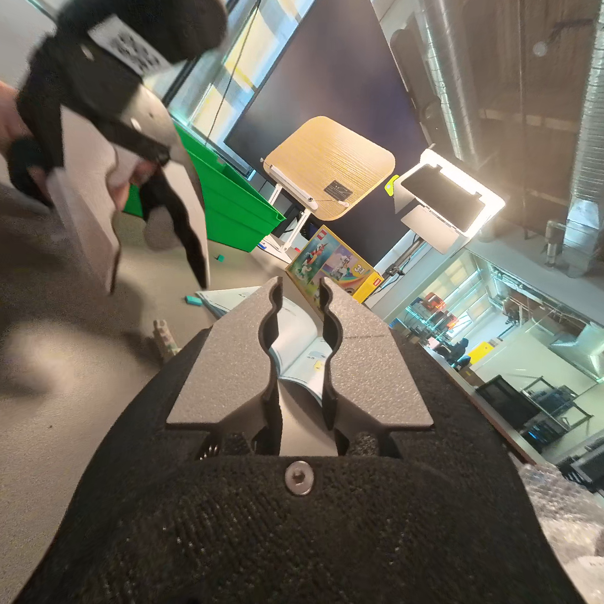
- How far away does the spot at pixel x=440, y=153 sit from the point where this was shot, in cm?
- Estimated at 55.3 centimetres.
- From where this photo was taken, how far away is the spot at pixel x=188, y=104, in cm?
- I'd estimate 230.7 centimetres.
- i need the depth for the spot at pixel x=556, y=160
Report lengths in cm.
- 292.6 centimetres.
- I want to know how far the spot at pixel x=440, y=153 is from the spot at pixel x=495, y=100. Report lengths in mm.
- Estimated: 3640 millimetres.
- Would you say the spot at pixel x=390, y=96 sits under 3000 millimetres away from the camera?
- Yes
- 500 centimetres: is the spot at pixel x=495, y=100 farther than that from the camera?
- No
